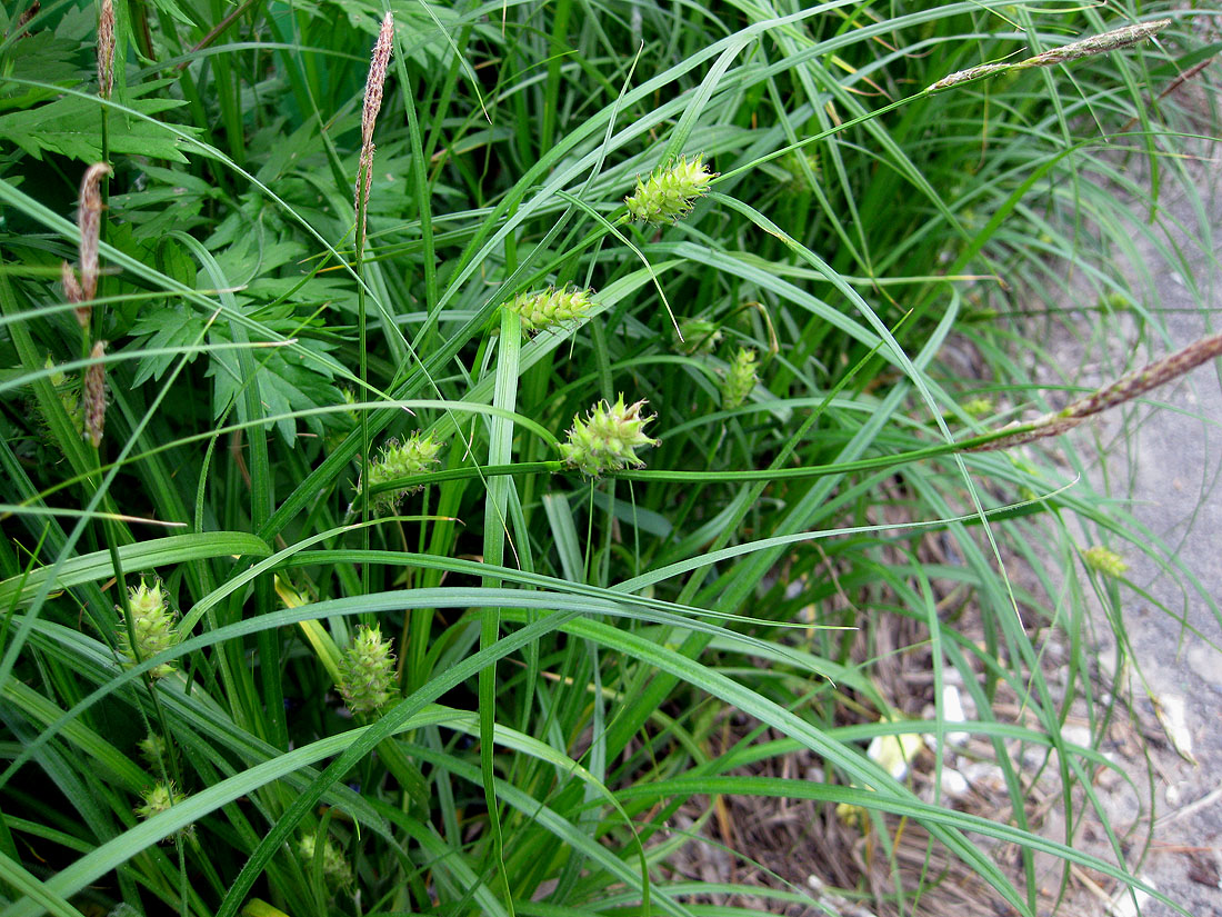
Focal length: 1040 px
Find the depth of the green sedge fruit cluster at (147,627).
0.181 m.

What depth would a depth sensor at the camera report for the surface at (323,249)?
0.267 m.

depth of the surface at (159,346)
0.221 m.

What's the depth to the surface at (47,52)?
0.221 m.

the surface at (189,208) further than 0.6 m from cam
No.

